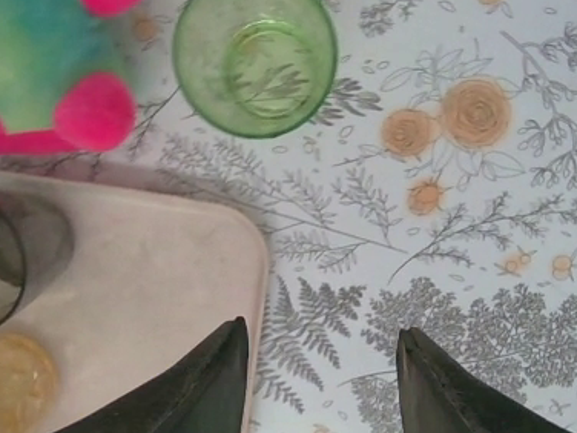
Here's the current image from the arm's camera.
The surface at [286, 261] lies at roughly 36.2 centimeters from the camera.
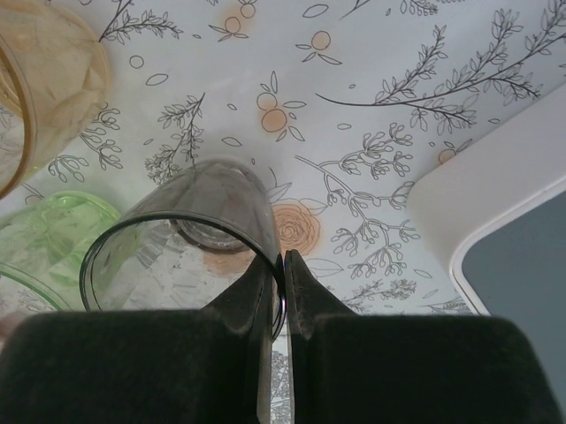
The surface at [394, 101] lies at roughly 17.1 centimeters from the camera.
